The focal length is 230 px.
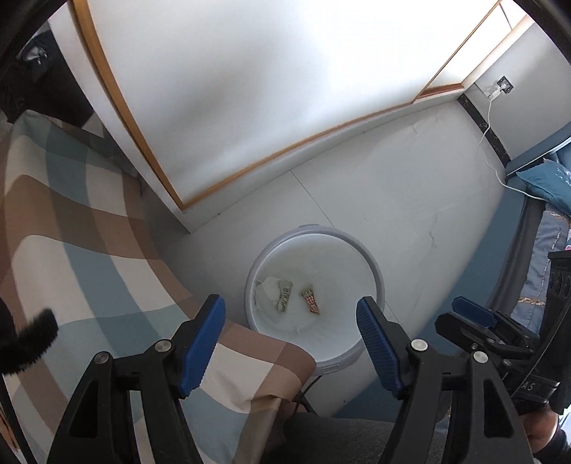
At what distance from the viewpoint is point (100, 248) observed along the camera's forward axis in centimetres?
15.5

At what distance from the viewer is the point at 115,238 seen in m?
0.191

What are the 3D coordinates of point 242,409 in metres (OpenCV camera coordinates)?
(-0.035, 0.140, 0.140)

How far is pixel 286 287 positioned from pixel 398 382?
0.434 meters

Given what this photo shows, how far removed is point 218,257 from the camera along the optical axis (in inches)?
20.44

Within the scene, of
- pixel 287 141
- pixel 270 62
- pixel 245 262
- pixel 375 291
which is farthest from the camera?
pixel 245 262

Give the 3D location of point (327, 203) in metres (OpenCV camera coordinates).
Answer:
(0.108, -0.074, 0.590)

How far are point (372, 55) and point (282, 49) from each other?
0.652 ft

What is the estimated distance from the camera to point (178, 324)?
0.634 feet

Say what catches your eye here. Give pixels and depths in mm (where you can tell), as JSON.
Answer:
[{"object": "pale floor", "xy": [383, 197], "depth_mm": 626}, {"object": "plaid cloth", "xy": [84, 231]}, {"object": "wardrobe door", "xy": [234, 81], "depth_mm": 220}, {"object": "red-printed packet", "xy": [310, 304], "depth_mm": 486}, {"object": "bed", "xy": [551, 227]}, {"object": "crumpled pale wrapper", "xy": [266, 287], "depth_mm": 470}]

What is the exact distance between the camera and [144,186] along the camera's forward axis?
0.313 meters

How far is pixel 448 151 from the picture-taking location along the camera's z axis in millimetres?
756

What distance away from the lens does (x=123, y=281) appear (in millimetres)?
161

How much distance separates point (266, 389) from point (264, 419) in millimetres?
35

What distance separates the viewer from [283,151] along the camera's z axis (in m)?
0.468

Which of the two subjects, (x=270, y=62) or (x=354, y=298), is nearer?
(x=270, y=62)

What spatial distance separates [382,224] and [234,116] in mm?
485

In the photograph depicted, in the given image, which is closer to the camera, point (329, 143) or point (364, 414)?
point (364, 414)
